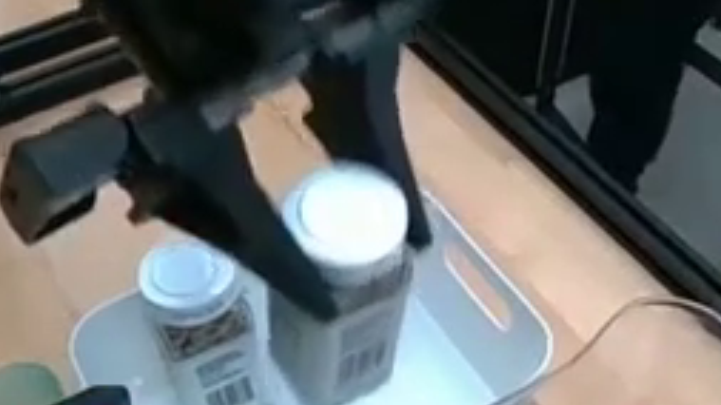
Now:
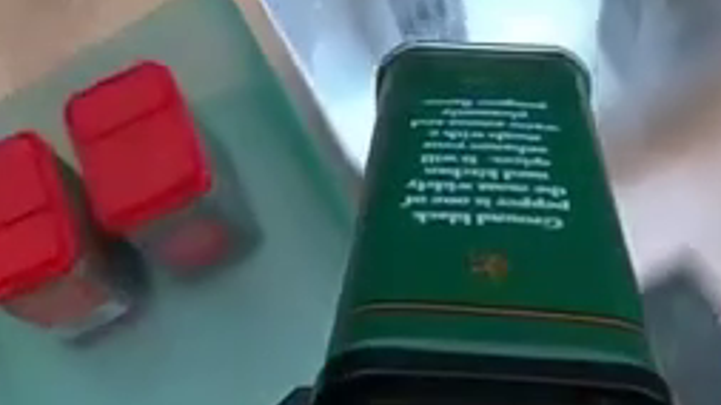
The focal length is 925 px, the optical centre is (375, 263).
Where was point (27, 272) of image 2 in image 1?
out of view
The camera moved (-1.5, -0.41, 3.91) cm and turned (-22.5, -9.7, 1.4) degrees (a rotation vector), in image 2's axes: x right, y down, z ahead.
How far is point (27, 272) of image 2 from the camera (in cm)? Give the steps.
Same point in image 1: out of view, so can't triangulate
Estimated depth ≈ 35.6 cm
